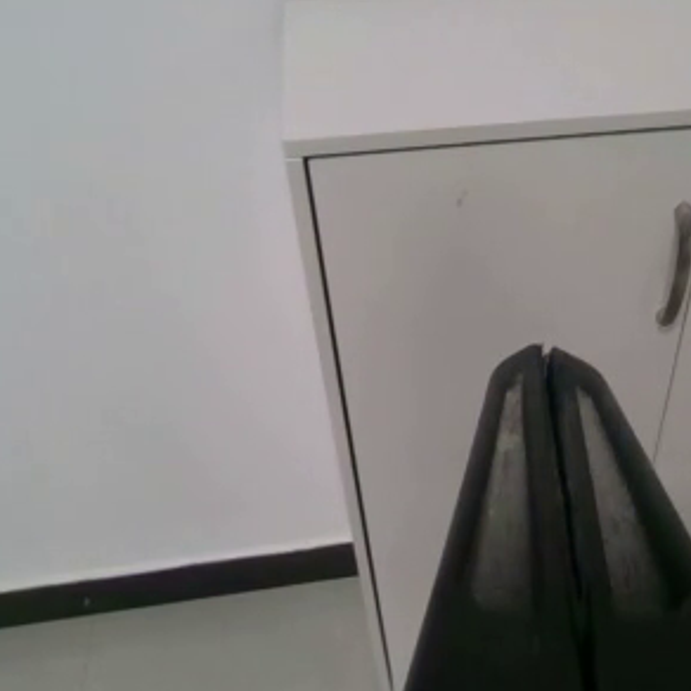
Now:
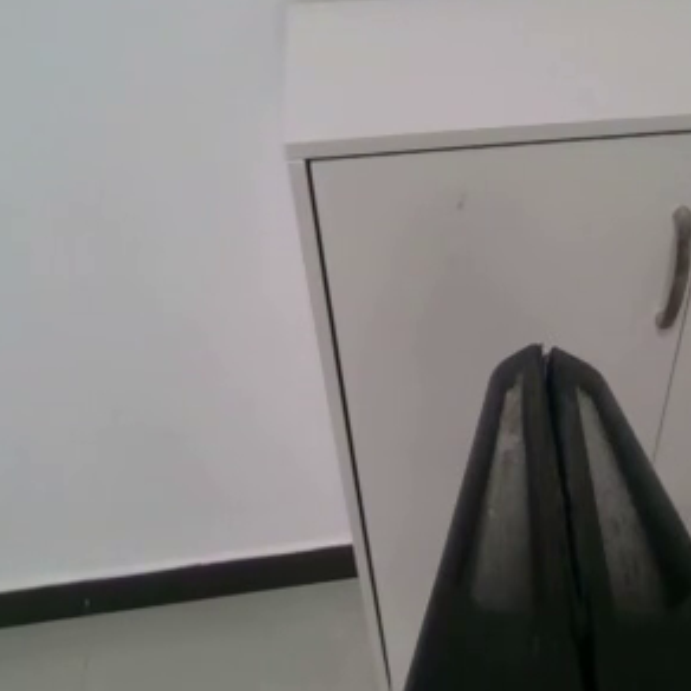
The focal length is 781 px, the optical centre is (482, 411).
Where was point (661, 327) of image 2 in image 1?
[662, 324]
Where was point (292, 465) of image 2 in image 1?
[291, 463]
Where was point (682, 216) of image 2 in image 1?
[684, 212]
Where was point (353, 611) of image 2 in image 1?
[354, 610]
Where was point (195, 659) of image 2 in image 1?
[195, 658]
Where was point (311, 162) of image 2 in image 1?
[309, 159]
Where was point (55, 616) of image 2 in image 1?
[55, 616]
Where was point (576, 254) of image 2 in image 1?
[576, 252]
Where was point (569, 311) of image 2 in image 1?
[569, 309]
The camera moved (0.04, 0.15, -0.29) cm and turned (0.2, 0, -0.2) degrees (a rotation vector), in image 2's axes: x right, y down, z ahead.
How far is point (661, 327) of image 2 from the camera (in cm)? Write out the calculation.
Match in image 1: (662, 324)
Lens distortion: small
Without the rotation = (662, 324) rotated by (-0.2, 0, 0.2) degrees = (662, 327)
Disparity in x = 662 - 661 = 1 px, too small to triangulate
Estimated depth ≈ 54.3 cm
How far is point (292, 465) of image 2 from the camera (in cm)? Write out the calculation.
Match in image 1: (291, 463)
Lens distortion: small
Without the rotation = (291, 463) rotated by (-0.2, 0, 0.2) degrees = (291, 465)
Disparity in x = 291 - 292 = -1 px, too small to triangulate
Estimated depth ≈ 96.2 cm
